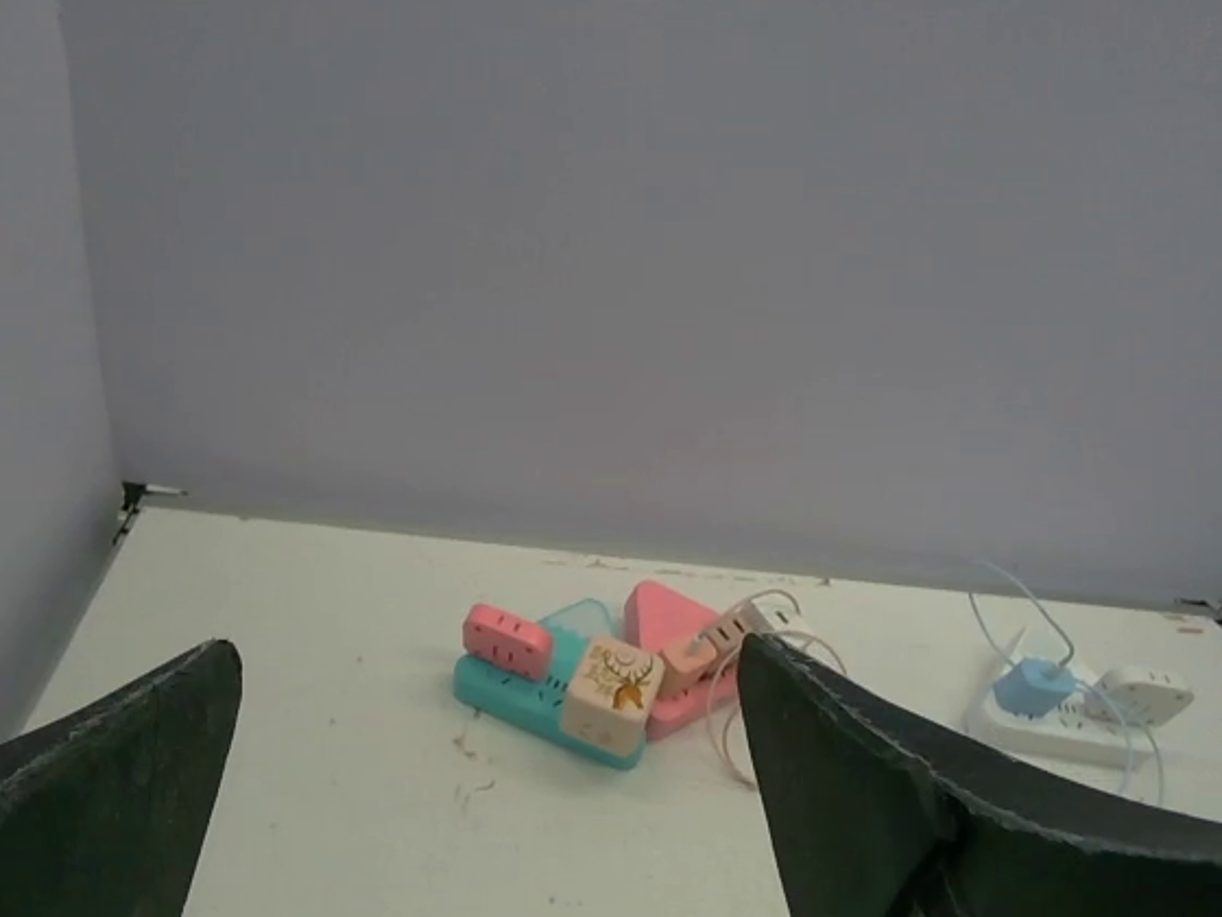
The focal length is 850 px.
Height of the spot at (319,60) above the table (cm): 38
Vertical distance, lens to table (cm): 51
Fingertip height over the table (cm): 40
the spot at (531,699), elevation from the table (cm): 3
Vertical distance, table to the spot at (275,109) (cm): 35
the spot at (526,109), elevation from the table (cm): 38
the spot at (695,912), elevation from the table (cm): 0
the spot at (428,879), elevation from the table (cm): 0
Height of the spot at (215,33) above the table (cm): 39
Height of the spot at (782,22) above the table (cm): 46
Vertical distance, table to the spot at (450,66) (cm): 40
